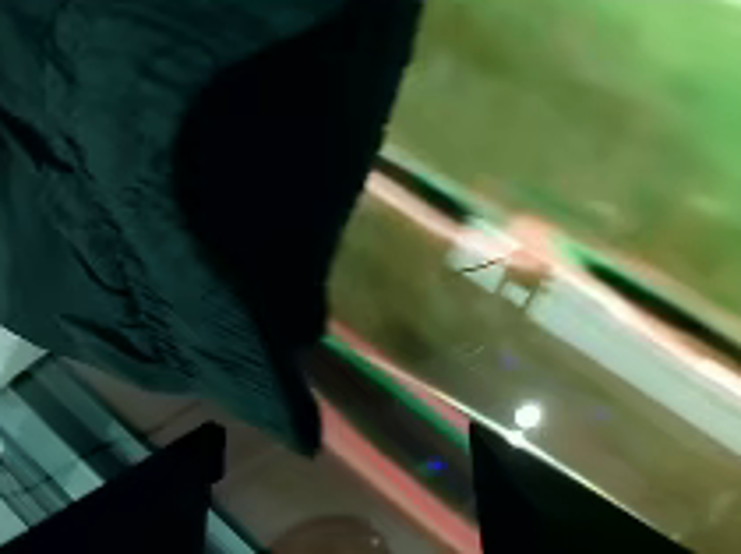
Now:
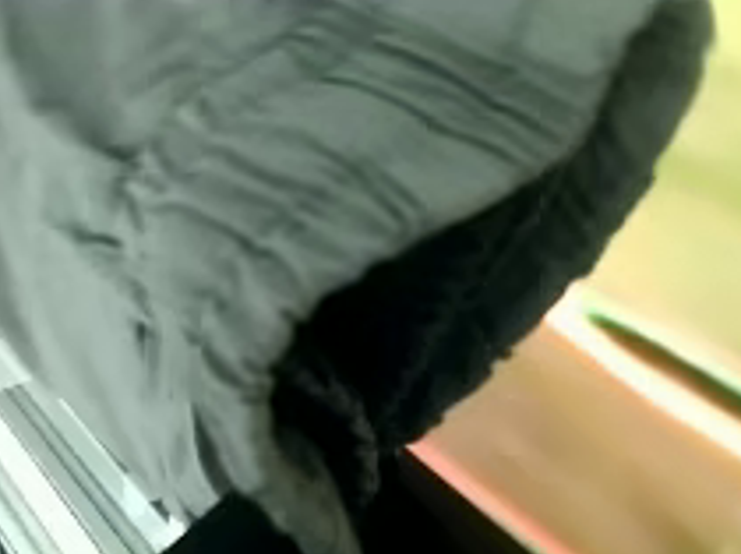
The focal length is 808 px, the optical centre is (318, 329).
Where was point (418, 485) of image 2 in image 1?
on the gripper
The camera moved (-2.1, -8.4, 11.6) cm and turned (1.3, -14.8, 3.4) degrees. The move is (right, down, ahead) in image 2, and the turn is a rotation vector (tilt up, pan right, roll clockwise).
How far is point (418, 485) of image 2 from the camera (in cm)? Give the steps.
Match in image 1: it moves with the camera, so can't triangulate
Depth ≈ 13.2 cm
